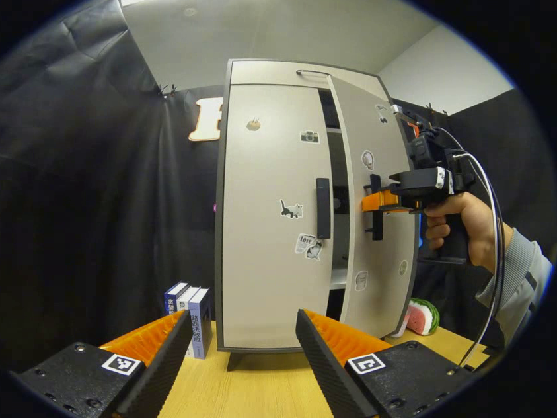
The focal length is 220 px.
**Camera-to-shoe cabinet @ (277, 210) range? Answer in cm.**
44.7

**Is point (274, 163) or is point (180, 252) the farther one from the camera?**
point (180, 252)

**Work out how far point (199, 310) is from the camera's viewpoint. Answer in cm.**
47.2

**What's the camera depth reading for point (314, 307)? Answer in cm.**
43.6

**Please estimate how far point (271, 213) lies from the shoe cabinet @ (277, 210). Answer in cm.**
1.6

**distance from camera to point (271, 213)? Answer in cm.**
44.5

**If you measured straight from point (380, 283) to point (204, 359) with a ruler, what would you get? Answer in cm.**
54.5

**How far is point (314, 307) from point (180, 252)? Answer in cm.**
70.4

